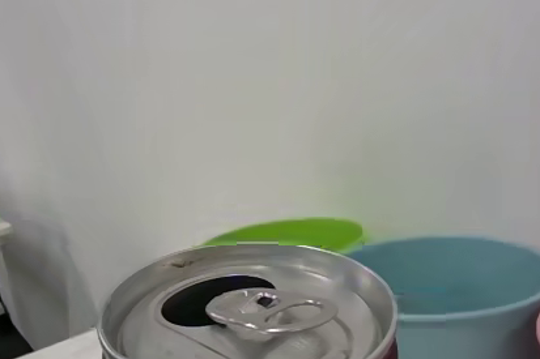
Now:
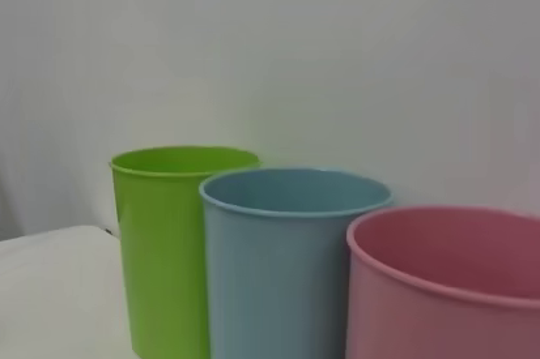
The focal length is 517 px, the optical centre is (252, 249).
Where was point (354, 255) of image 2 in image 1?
out of view
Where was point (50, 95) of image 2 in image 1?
[113, 175]
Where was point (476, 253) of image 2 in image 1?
out of view
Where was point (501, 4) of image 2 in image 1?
out of view
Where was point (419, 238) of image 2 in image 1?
out of view
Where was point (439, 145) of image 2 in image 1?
out of view
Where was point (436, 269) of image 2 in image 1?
out of view
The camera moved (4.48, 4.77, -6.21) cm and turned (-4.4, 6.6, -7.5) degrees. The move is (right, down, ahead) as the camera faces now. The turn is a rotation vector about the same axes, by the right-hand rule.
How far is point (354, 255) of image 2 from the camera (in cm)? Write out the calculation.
Match in image 1: out of view, so can't triangulate
Estimated depth ≈ 30.5 cm
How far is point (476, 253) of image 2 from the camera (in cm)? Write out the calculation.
Match in image 1: out of view, so can't triangulate
Estimated depth ≈ 37.9 cm
